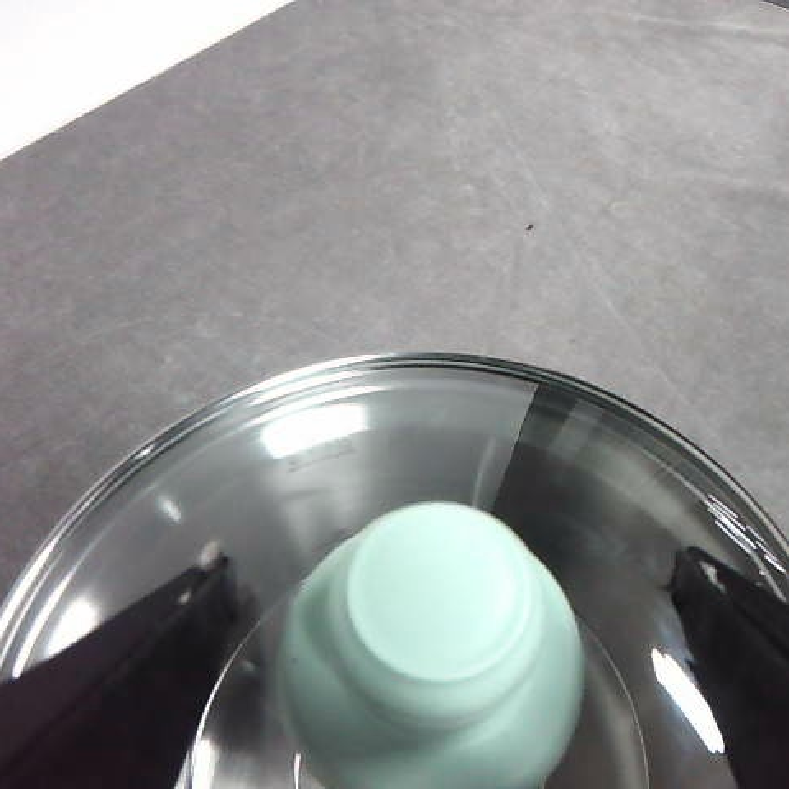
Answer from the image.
Give me the range from the camera to the lid at <281, 469>. (Unit: inches) Round it. Digits only. 7
Does the lid at <281, 469> appear on the left or right relative to the tool tip? left
